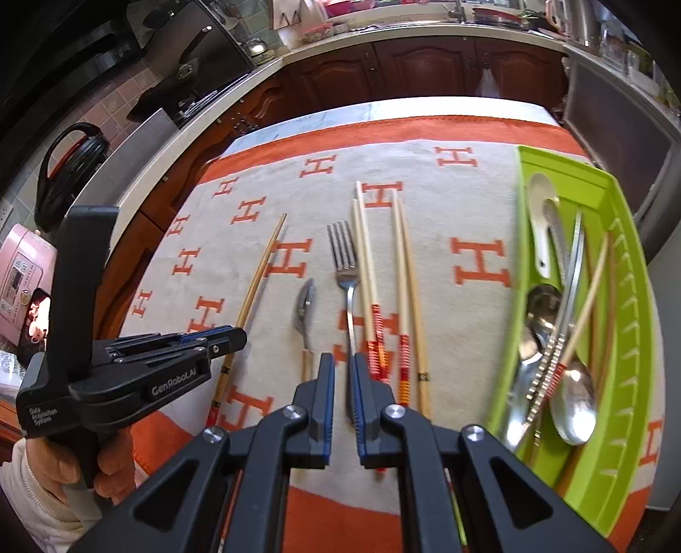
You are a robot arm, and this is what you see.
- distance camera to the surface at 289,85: 77 centimeters.
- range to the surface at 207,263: 29 centimeters.
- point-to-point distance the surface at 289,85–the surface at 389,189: 92 centimeters.
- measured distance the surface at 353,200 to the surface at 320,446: 24 centimeters.
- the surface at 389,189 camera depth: 25 centimeters.
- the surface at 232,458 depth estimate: 6 centimeters.
